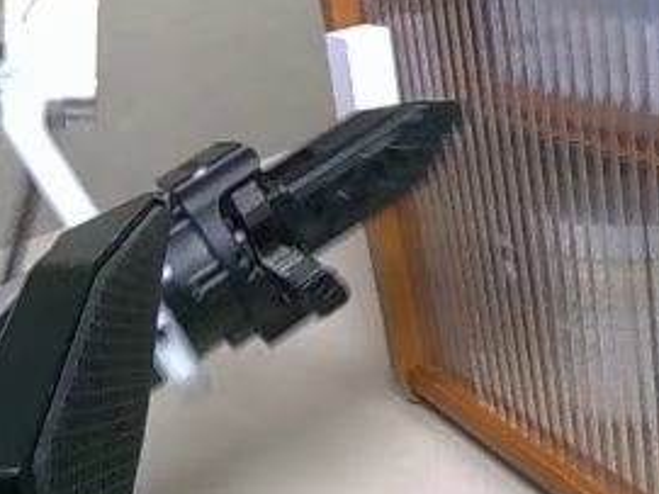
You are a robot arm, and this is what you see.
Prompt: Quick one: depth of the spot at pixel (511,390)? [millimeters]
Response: 398 millimeters.

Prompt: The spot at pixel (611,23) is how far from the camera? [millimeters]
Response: 268 millimeters.

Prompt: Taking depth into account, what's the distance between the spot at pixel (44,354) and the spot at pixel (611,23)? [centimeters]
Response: 22.7 centimeters.

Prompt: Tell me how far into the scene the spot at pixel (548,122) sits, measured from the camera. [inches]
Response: 12.2 inches.

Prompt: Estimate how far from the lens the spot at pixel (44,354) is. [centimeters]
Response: 7.9 centimeters.

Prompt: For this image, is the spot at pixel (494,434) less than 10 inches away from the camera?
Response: Nope.

